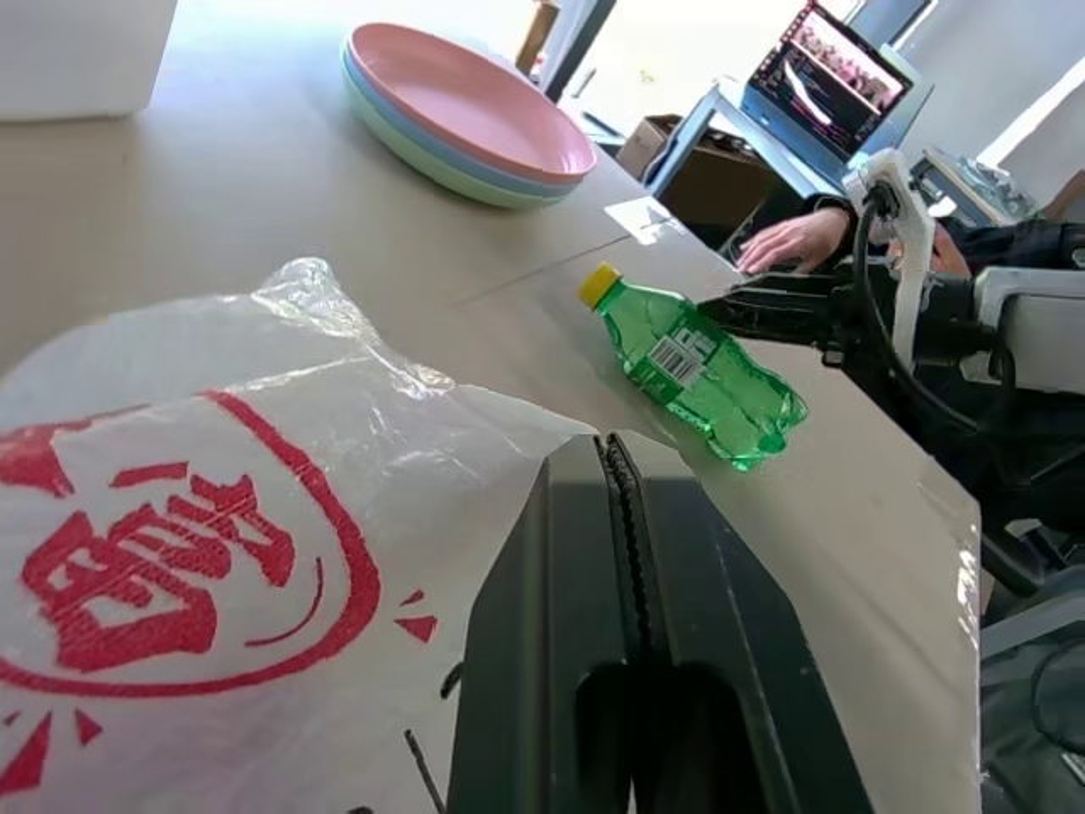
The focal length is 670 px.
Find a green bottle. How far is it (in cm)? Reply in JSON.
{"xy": [694, 365], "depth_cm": 39.8}
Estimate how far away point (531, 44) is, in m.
1.159
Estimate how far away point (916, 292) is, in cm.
31.4
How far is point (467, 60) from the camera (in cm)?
52.5
